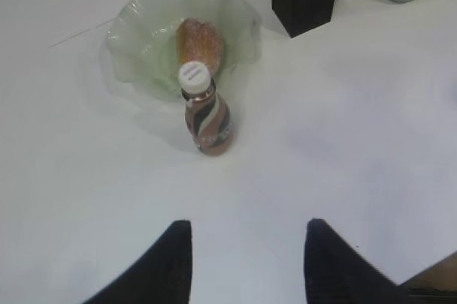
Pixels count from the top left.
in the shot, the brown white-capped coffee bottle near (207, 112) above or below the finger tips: above
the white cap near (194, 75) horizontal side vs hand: left
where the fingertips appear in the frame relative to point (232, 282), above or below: above
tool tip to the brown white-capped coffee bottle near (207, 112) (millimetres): 316
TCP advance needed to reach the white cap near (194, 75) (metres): 0.30
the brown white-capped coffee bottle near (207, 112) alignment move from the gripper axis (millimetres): left: 42 / down: 41
